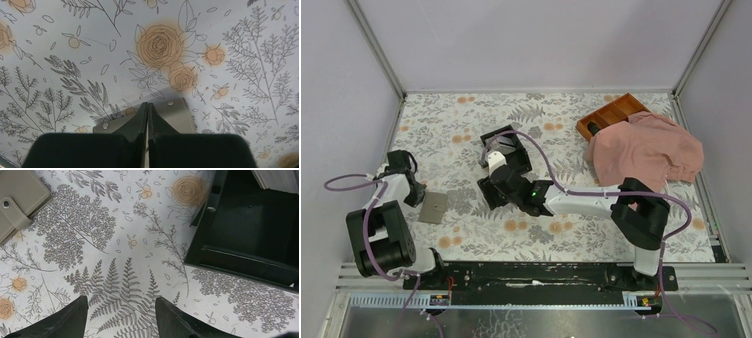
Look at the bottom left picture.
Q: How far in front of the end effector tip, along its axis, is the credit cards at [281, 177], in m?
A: 0.143 metres.
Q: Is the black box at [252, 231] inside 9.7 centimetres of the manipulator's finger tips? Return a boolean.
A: False
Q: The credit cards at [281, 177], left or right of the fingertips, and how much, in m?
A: 0.180 metres right.
